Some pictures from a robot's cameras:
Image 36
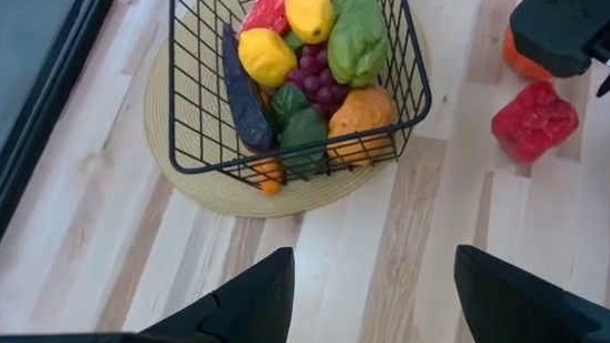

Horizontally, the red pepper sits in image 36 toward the right.
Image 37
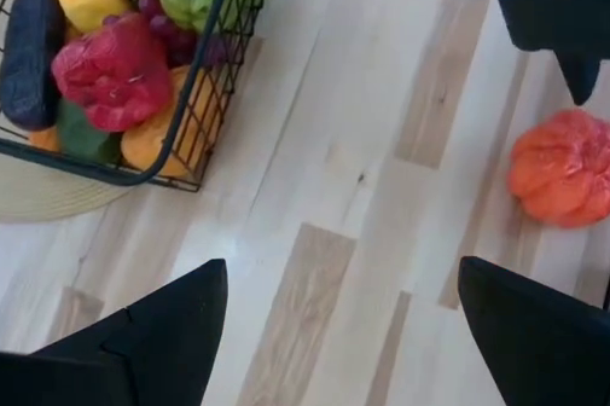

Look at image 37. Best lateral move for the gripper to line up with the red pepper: left.
